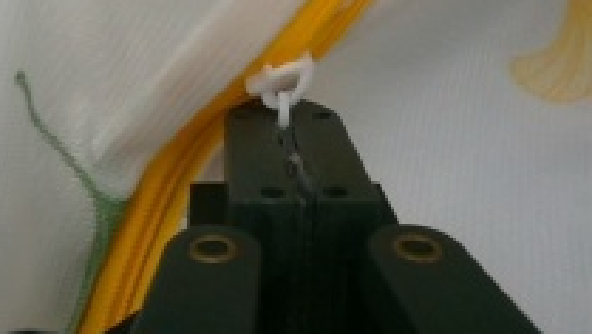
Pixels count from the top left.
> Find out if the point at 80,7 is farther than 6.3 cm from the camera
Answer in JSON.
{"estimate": true}
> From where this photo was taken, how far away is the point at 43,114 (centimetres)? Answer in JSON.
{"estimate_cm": 9.2}
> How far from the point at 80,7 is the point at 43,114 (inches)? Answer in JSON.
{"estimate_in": 0.7}
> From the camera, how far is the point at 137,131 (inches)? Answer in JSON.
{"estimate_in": 3.8}
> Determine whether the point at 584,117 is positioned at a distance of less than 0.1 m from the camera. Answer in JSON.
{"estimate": false}
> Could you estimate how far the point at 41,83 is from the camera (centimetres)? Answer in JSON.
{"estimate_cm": 9.1}
